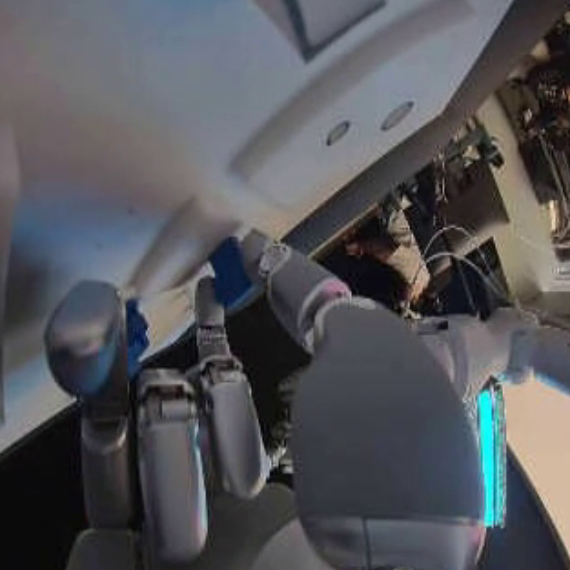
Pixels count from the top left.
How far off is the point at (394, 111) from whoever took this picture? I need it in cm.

12.2 cm

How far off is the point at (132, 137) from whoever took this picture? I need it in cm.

5.1 cm

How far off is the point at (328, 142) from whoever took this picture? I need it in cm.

11.4 cm

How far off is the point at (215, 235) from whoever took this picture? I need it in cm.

12.9 cm

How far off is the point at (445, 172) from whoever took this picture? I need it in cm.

113.7 cm

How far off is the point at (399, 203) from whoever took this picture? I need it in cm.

114.4 cm

